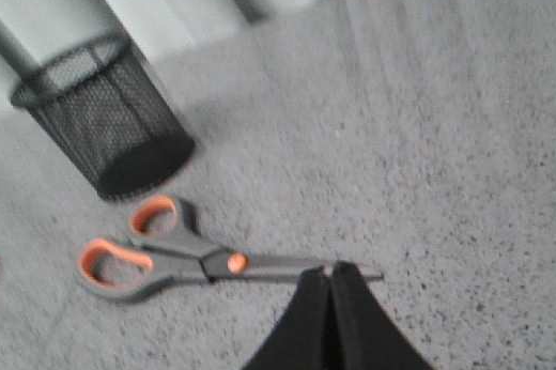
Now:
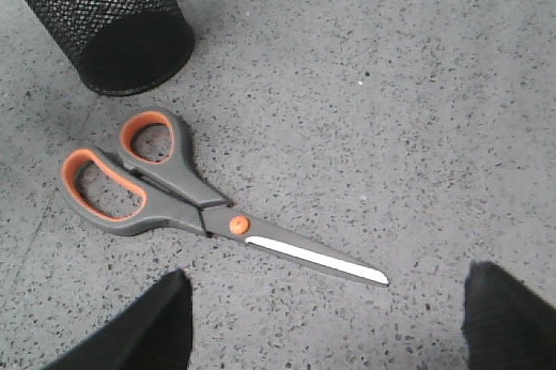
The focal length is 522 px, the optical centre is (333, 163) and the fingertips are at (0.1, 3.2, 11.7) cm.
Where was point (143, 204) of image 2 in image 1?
[150, 270]
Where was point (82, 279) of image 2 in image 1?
[97, 349]
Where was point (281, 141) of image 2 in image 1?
[273, 193]
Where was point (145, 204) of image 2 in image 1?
[152, 269]
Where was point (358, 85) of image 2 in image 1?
[336, 134]
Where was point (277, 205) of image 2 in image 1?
[272, 242]
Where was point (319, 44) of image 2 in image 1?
[299, 117]
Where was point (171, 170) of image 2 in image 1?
[174, 236]
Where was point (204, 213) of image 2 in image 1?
[205, 261]
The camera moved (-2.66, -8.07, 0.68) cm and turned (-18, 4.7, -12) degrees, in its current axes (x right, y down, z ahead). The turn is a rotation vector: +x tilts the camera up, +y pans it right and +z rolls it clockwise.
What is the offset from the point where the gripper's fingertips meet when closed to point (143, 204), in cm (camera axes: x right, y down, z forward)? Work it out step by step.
Same point in image 1: (150, 270)
Lens distortion: small
With the camera's turn undone = (150, 270) rotated by (18, -4.7, 12) degrees = (99, 60)
Parallax in y = 60 - 204 = -144 px
Pixels from centre = 60 - 163 = -103 px
Depth = (focal length * move down - pixels from centre * move ahead) / parallax = (522 * (-8.07) - (-103) * 0.68) / (-144) = (-4212.54 - (-70.04)) / (-144) = -4142.5 / (-144) = 28.8 cm
Right of the camera = (x - centre x) * depth / focal length = (143 - 333) * 28.8 / 522 = -10.5 cm
Down from the camera = (y - centre y) * depth / focal length = (204 - 163) * 28.8 / 522 = 2.3 cm
Offset = (right, down, depth) - fingertips = (-10.5, 2.3, 28.8) - (0.1, 3.2, 11.7) = (-10.6, -0.9, 17.1) cm
Between the fingers? no
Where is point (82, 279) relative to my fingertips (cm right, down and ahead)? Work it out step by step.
Same point in image 1: (97, 349)
Lens distortion: small
With the camera's turn undone = (97, 349) rotated by (18, -4.7, 12) degrees = (39, 126)
Parallax in y = 126 - 279 = -153 px
Pixels from centre = 126 - 163 = -37 px
Depth = (focal length * move down - pixels from centre * move ahead) / parallax = (522 * (-8.07) - (-37) * 0.68) / (-153) = (-4212.54 - (-25.16)) / (-153) = -4187.38 / (-153) = 27.4 cm
Right of the camera = (x - centre x) * depth / focal length = (82 - 333) * 27.4 / 522 = -13.2 cm
Down from the camera = (y - centre y) * depth / focal length = (279 - 163) * 27.4 / 522 = 6.1 cm
Offset = (right, down, depth) - fingertips = (-13.2, 6.1, 27.4) - (0.1, 3.2, 11.7) = (-13.3, 2.9, 15.7) cm
Between the fingers? no
